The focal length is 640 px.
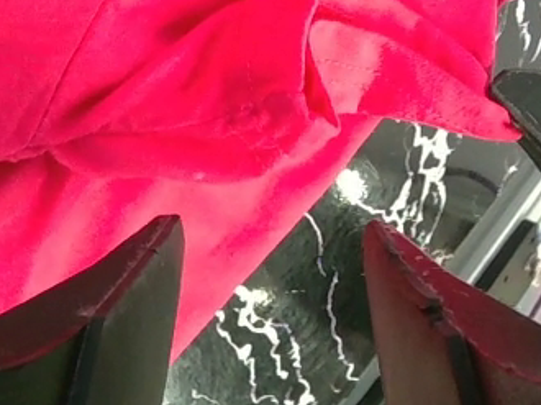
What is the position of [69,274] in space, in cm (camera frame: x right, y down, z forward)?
(-5.7, 2.0, 18.4)

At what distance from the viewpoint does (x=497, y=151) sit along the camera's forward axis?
1.270 feet

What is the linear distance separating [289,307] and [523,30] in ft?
0.692

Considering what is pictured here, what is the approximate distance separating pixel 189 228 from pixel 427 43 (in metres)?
0.100

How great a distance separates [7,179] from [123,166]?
0.028 metres

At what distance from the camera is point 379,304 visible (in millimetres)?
130

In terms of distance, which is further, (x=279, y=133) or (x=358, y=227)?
(x=358, y=227)

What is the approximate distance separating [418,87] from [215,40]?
7.5 cm

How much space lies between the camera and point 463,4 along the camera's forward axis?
0.709ft

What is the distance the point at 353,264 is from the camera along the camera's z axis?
30.7 centimetres

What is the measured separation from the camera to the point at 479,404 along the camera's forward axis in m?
0.067

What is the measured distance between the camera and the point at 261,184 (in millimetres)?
230

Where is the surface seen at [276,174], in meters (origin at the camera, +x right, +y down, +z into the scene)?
(0.002, -0.010, 0.232)

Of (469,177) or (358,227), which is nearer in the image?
(358,227)

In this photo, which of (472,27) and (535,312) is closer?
(472,27)

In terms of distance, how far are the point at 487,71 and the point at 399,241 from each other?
0.411 feet

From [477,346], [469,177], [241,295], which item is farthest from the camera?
[469,177]

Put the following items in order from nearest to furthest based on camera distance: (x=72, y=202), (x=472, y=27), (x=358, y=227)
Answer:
(x=72, y=202) → (x=472, y=27) → (x=358, y=227)

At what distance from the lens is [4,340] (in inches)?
3.08

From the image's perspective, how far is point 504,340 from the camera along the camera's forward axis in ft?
0.264

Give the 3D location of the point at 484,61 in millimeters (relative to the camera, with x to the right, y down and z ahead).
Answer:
(77, -51, 225)

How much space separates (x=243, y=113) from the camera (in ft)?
0.545

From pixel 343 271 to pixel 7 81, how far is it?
0.192 meters
